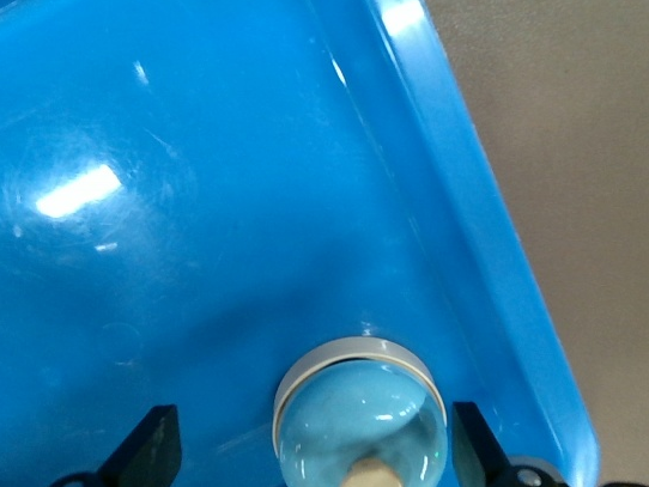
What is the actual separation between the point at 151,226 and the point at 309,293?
5.9 cm

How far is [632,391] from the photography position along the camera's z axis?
18.6 cm

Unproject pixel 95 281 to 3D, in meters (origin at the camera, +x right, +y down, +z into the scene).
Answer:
(-0.080, 0.013, 0.165)

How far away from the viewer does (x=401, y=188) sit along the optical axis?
15.9cm

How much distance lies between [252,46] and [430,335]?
0.12 metres

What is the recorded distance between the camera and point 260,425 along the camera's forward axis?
0.594 feet

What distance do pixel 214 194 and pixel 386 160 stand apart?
0.194 feet

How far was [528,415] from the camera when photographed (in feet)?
0.52

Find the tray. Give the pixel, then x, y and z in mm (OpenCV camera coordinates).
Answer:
(200,194), at (-42, -17, 159)

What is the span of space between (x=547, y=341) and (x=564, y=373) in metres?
0.01

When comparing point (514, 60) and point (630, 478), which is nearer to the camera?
point (514, 60)

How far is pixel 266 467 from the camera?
0.19 metres

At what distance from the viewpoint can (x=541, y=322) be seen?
0.14m

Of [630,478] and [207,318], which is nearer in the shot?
[207,318]

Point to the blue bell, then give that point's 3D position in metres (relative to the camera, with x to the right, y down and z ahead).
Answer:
(361, 427), at (0.012, 0.059, 0.147)

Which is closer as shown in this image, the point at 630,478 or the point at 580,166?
the point at 580,166

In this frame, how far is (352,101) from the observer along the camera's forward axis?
0.501ft

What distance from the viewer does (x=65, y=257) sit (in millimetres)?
162

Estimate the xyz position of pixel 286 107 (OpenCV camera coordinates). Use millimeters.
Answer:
(-12, -45, 153)
